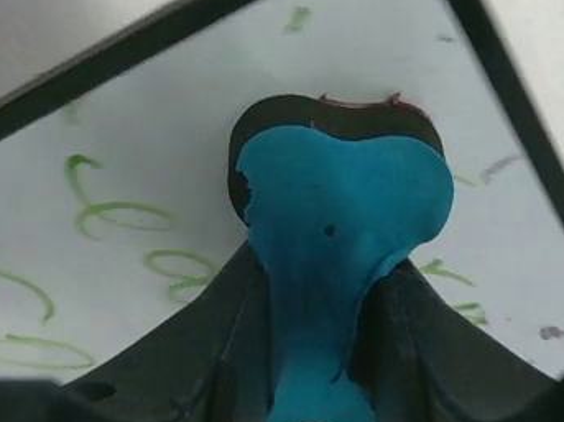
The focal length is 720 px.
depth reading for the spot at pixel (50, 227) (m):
0.15
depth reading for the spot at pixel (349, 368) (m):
0.13
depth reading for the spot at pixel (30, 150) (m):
0.14
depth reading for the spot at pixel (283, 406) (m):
0.14
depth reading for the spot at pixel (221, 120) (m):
0.13
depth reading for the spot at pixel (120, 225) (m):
0.15
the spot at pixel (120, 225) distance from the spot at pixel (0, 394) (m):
0.12
